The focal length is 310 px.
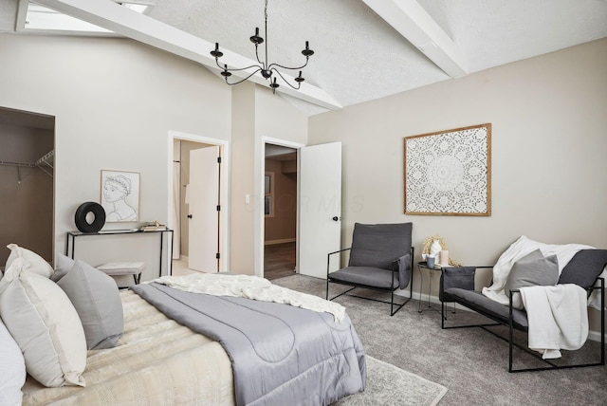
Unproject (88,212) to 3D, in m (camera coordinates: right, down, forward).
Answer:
(-2.40, 0.11, 3.50)

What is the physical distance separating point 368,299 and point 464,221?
1427 millimetres

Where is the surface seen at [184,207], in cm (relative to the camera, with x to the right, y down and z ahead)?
(-229, 8, 605)

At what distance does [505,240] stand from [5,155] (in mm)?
6779

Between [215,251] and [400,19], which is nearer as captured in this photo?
[400,19]

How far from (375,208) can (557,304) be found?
93.2 inches

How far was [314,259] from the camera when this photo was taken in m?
4.94

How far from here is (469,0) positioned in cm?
265

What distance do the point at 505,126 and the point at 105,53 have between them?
14.8 ft

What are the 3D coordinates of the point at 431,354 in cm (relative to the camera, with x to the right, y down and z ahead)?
(100, 118, 245)

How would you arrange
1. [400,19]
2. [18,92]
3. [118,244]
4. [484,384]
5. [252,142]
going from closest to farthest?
[484,384] < [400,19] < [18,92] < [118,244] < [252,142]

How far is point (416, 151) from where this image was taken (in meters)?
3.89

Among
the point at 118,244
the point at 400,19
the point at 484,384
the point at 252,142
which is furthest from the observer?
the point at 252,142

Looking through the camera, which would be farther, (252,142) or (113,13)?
(252,142)

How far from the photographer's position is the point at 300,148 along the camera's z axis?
5.16m

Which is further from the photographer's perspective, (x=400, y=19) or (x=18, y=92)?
(x=18, y=92)

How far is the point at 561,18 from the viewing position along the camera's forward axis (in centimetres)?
263

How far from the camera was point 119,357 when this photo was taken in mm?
1330

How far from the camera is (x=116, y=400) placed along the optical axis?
1.05m

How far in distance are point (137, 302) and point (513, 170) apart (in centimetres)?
354

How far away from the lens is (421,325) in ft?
9.93

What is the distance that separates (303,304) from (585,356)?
2.37 m

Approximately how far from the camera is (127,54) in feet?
12.6
